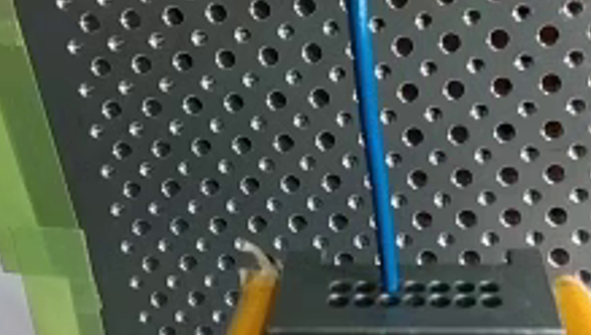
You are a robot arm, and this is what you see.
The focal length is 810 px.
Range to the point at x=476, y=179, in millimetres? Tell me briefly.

The point at x=476, y=179 sits 351 millimetres from the camera.

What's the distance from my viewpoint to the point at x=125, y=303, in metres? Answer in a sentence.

From the viewpoint of this photo, the point at x=125, y=303 is 0.432 metres away.

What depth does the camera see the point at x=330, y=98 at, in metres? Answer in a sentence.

From the viewpoint of this photo, the point at x=330, y=98 is 0.357 metres away.

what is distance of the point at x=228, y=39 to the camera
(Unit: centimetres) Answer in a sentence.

Looking through the camera, the point at x=228, y=39 is about 36.2 centimetres away.

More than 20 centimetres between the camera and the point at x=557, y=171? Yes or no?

yes

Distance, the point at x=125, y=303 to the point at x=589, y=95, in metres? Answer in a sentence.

A straight line from the point at x=125, y=303 to the point at x=589, y=95 would be 0.254 metres long.

